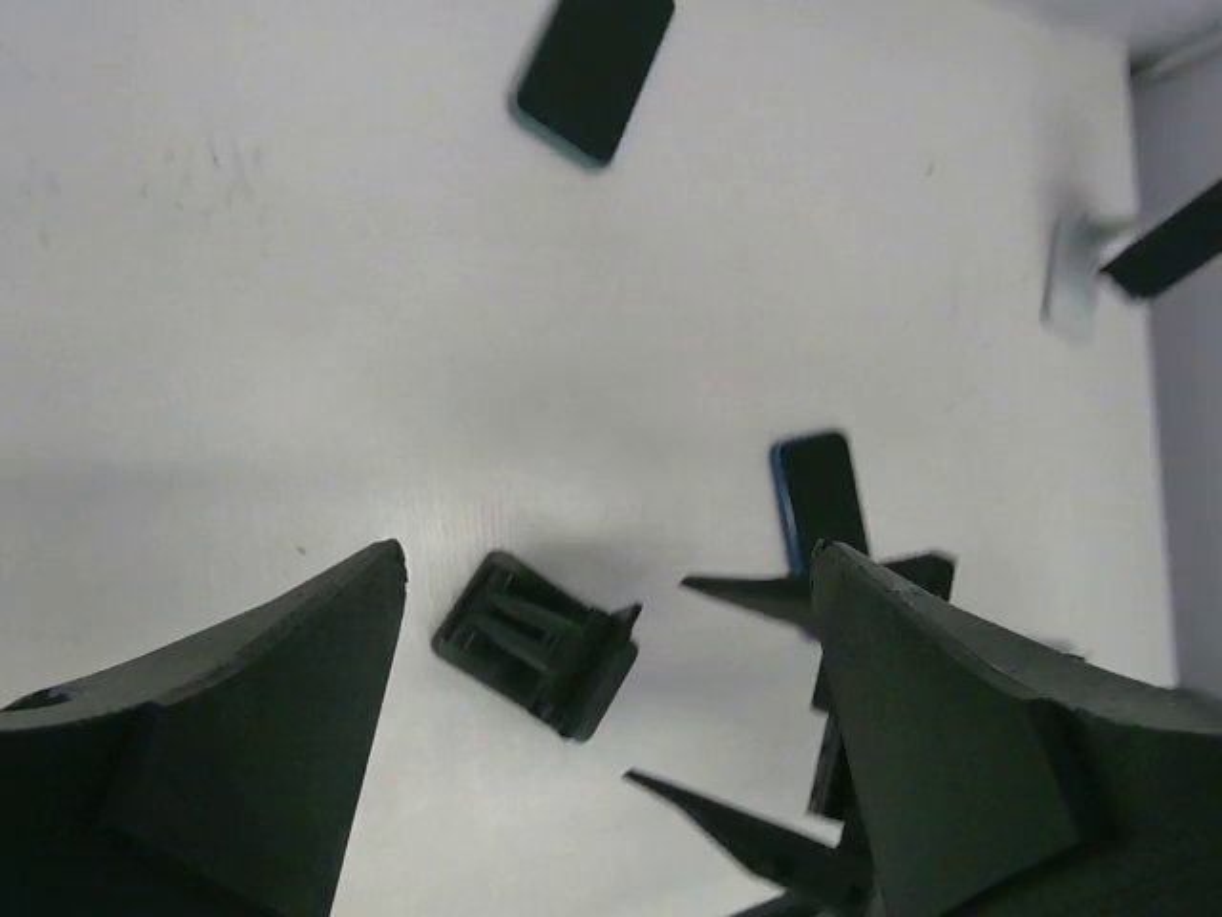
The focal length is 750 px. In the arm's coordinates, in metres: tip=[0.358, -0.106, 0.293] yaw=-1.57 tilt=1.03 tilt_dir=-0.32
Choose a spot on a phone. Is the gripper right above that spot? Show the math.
Phone: pixel (583, 81)
Going straight down, the gripper lands at: (364, 531)
Error right in the picture ≈ 0.121 m
Error up in the picture ≈ 0.277 m
Picture right, in the arm's axes = (cos(yaw), sin(yaw)) = (cos(-1.57), sin(-1.57)) = (0.001, -1.000)
Picture up, in the arm's axes = (-sin(yaw), cos(yaw)) = (1.000, 0.001)
Move = error right × picture right + error up × picture up = 0.121 × (0.001, -1.000) + 0.277 × (1.000, 0.001) = (0.277, -0.121) m
Target = tip + move = (0.358, -0.106) + (0.277, -0.121) = (0.635, -0.227) m
Distance to move = √(0.277² + (-0.121)²) = 0.302 m
Lined up (within 0.02 m)? 0.302 ≥ 0.02, so no
